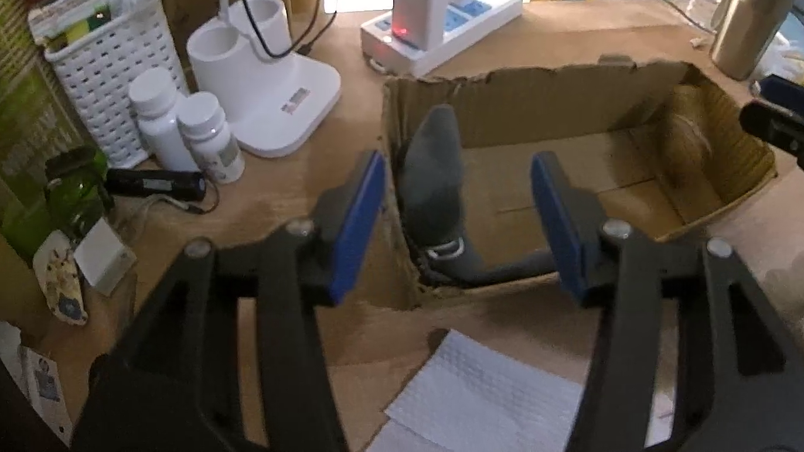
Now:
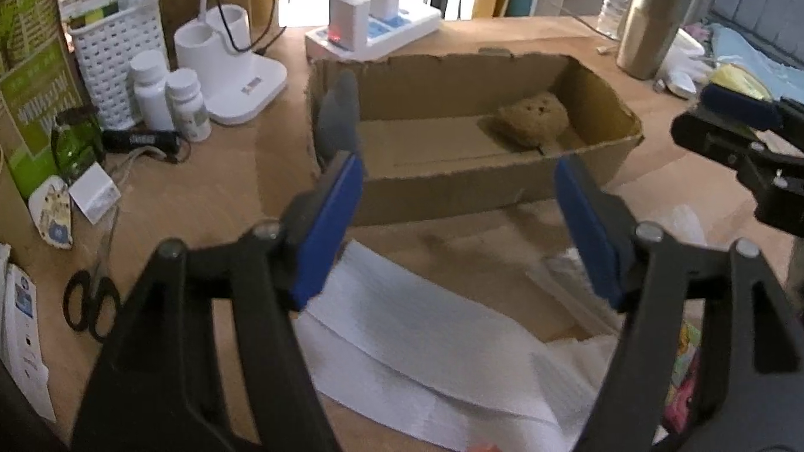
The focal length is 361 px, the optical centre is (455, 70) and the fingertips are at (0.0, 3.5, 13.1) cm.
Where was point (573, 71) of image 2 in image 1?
[693, 81]
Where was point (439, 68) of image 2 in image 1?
[551, 84]
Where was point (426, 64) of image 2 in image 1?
[535, 79]
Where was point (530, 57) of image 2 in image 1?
[652, 67]
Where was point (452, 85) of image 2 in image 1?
[564, 103]
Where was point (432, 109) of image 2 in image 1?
[537, 133]
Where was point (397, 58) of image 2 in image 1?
[499, 73]
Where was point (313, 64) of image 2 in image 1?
[384, 82]
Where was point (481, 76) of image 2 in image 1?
[598, 91]
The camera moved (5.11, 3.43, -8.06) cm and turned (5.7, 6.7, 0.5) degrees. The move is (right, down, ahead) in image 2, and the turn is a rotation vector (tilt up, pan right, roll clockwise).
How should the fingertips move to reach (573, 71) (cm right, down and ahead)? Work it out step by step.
In image 1: (693, 81)
Lens distortion: too large to triangulate
Depth ≈ 36.5 cm
Right of the camera ≈ 12.4 cm
Down from the camera ≈ 0.0 cm
Offset = (right, down, depth) − fingertips = (12.4, 0.0, 36.5) − (0.0, 3.5, 13.1) = (12.4, -3.5, 23.4) cm
Would the fingertips close on that exact spot? no
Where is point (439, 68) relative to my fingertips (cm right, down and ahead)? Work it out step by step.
In image 1: (551, 84)
Lens distortion: small
Without the rotation = (551, 84) rotated by (-5.7, -6.7, -0.5) degrees = (508, 119)
Shift in x = 508 − 439 = 69 px
Pixels from centre = 508 − 455 = 53 px
Depth = (focal length × move right − pixels from centre × move ahead) ÷ shift = (361 × 5.11 − 53 × (-8.06)) ÷ 69 = (1844.71 − (-427.18)) ÷ 69 = 2271.89 ÷ 69 = 32.9 cm
Right of the camera = (x − centre x) × depth ÷ focal length = (439 − 455) × 32.9 ÷ 361 = -1.5 cm
Down from the camera = (y − centre y) × depth ÷ focal length = (68 − 70) × 32.9 ÷ 361 = -0.2 cm
Offset = (right, down, depth) − fingertips = (-1.5, -0.2, 32.9) − (0.0, 3.5, 13.1) = (-1.5, -3.7, 19.8) cm
Would the fingertips close on that exact spot? no
